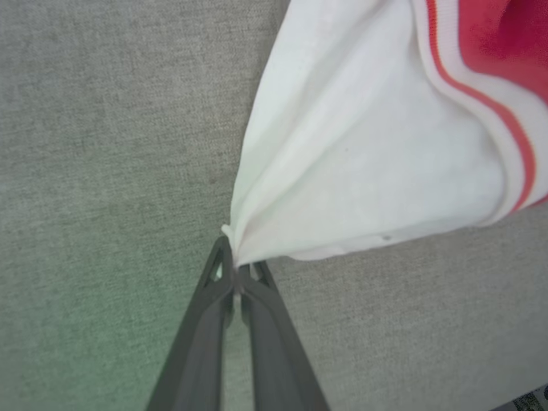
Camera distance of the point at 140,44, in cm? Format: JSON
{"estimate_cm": 9.6}
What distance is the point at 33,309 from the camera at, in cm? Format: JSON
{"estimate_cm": 9.0}
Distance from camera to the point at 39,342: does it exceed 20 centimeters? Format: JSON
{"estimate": false}
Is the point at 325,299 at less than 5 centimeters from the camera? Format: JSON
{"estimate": false}
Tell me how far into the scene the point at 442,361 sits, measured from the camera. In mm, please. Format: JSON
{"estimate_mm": 138}
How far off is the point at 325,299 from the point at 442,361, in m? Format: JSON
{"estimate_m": 0.069}
